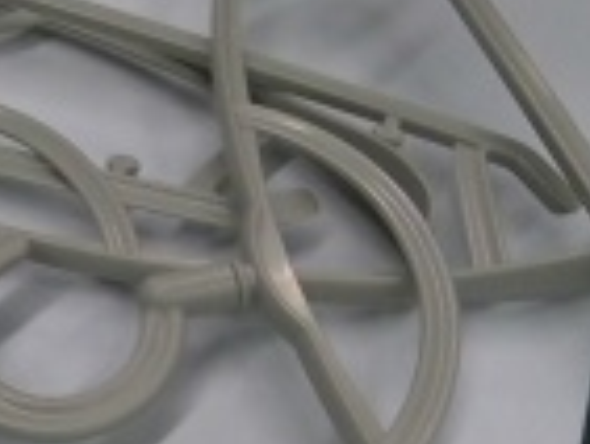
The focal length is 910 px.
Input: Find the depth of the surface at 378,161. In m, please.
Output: 0.294
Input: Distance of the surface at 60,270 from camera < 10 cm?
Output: nope
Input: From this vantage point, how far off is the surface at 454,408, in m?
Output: 0.245
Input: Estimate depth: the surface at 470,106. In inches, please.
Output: 13.4
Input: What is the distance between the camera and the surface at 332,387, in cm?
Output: 22.7
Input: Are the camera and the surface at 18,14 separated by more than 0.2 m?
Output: yep
